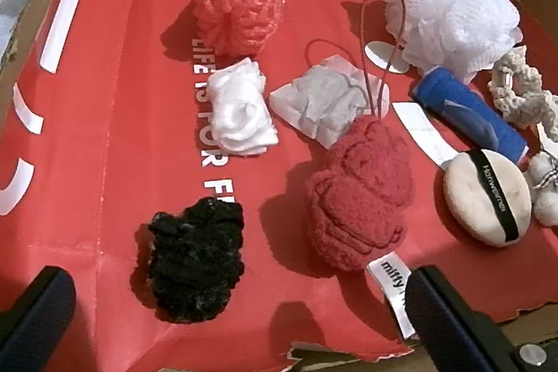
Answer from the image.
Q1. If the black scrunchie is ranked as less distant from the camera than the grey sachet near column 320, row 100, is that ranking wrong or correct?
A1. correct

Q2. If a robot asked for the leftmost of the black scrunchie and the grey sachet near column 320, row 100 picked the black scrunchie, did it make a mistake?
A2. no

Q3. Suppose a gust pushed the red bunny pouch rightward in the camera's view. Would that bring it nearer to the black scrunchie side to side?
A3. no

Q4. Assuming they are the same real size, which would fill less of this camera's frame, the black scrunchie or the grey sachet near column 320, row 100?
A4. the grey sachet

